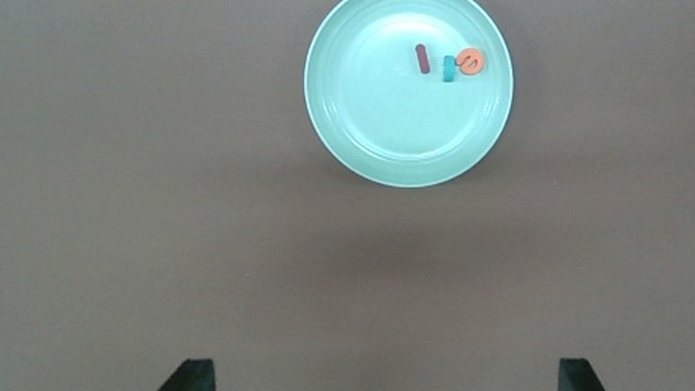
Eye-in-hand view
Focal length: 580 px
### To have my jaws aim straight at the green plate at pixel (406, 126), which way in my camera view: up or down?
up

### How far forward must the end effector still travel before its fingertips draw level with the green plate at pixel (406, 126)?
approximately 0.416 metres

